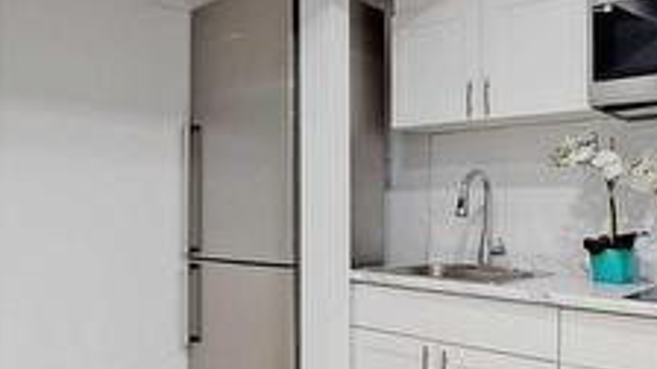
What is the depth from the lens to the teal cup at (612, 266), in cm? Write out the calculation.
Edge pixels: (588, 266), (637, 266)
Physical span across the view ≈ 16.4 cm
Apparent span = 637 − 588 = 49 px
Focal length ≈ 670 px
Depth = focal length × physical span / apparent span = 670 × 16.4 / 49 = 224.2 cm
